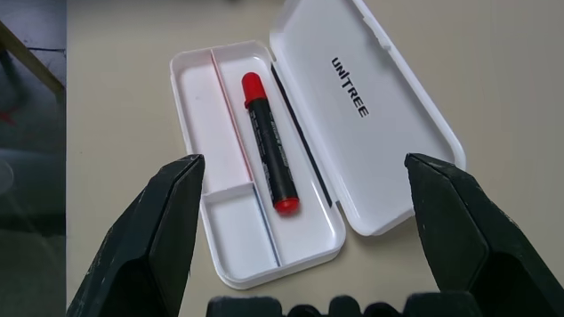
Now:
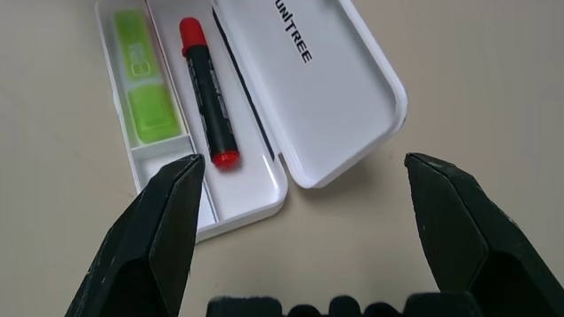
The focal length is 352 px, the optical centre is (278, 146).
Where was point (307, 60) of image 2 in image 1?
[363, 115]
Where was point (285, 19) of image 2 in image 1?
[341, 76]
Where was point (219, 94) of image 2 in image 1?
[279, 144]
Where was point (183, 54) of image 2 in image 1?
[246, 107]
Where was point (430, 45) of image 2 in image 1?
[478, 95]
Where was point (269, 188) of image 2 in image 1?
[327, 234]
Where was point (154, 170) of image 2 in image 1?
[221, 214]
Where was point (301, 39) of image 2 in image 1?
[357, 95]
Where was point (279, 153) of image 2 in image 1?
[337, 201]
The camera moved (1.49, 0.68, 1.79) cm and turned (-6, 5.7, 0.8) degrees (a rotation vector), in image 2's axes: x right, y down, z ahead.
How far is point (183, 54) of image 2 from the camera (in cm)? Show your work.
Same point in image 1: (246, 107)
Lens distortion: small
With the camera's turn undone = (246, 107) rotated by (6, -5.7, -0.8) degrees = (209, 69)
Disparity in x = 209 - 183 = 26 px
Pixels from centre = 209 - 278 = -69 px
Depth = (focal length × move right - pixels from centre × move ahead) / disparity = (352 × 1.49 - (-69) × 1.79) / 26 = (524.48 - (-123.51)) / 26 = 647.99 / 26 = 24.9 cm
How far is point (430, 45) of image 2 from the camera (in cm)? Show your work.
Same point in image 1: (478, 95)
Lens distortion: small
With the camera's turn undone = (478, 95) rotated by (6, -5.7, -0.8) degrees = (437, 58)
Disparity in y = 58 - 45 = 13 px
Pixels from centre = 58 - 146 = -88 px
Depth = (focal length × move down - pixels from centre × move ahead) / disparity = (352 × 0.68 - (-88) × 1.79) / 13 = (239.36 - (-157.52)) / 13 = 396.88 / 13 = 30.5 cm
